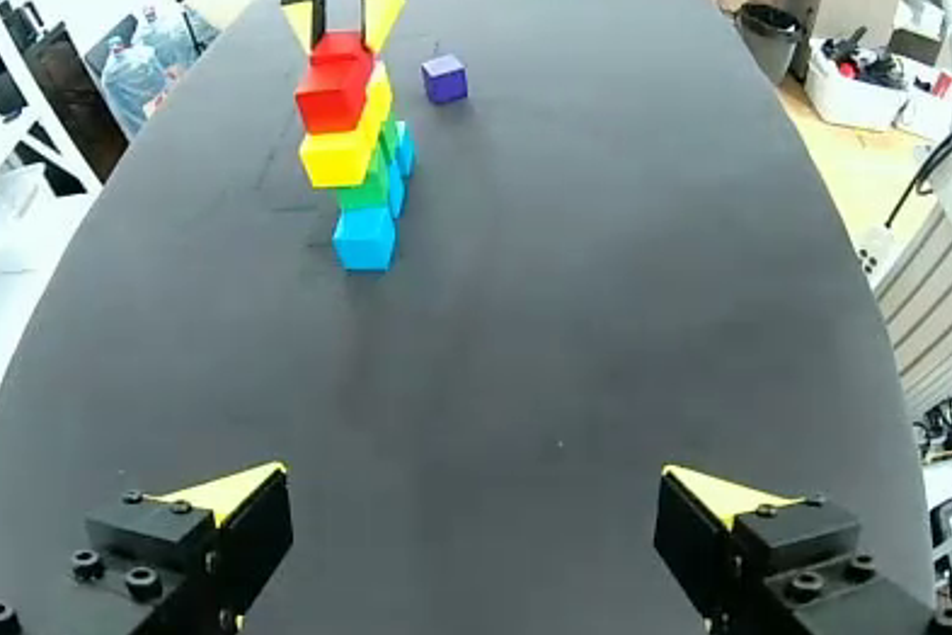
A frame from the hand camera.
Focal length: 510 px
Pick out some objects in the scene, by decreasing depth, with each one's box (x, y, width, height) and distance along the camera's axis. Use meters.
1. plastic water bottle: [138, 7, 61, 75]; 1.720 m
2. plastic water bottle: [102, 36, 68, 102]; 1.634 m
3. black trash bin: [734, 2, 68, 83]; 1.560 m
4. white box: [807, 48, 99, 83]; 1.467 m
5. purple cube: [421, 56, 47, 48]; 0.408 m
6. blue cube: [332, 206, 65, 65]; 0.307 m
7. green cube: [337, 138, 51, 73]; 0.307 m
8. yellow cube: [300, 63, 92, 126]; 0.271 m

